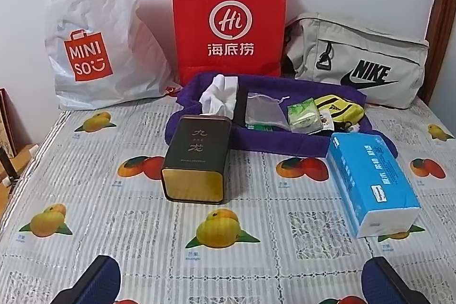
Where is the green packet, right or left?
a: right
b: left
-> a
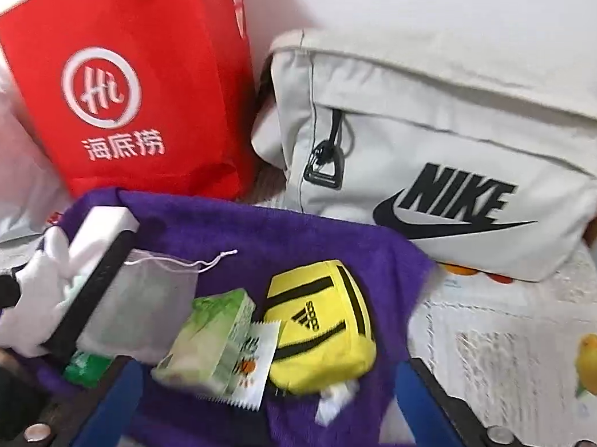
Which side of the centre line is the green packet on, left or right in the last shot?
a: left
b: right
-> a
